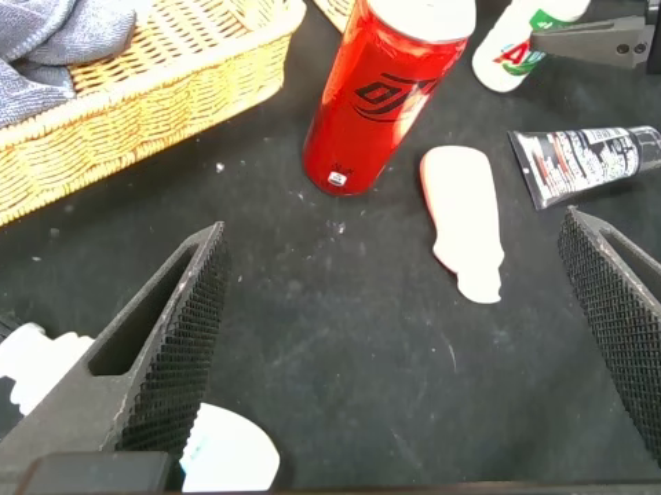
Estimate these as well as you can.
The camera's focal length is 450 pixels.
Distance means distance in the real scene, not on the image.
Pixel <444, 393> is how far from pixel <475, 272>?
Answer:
Approx. 8.2 cm.
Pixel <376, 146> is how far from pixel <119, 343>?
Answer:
Approx. 20.5 cm.
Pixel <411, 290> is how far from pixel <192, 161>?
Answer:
Approx. 16.7 cm.
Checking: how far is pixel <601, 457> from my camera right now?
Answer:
Approx. 28.7 cm.
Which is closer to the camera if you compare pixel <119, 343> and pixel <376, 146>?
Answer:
Pixel <119, 343>.
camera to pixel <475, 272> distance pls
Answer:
Approx. 29.5 cm.
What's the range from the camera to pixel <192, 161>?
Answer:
Approx. 29.4 cm.
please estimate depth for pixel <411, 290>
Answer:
Approx. 29.9 cm.
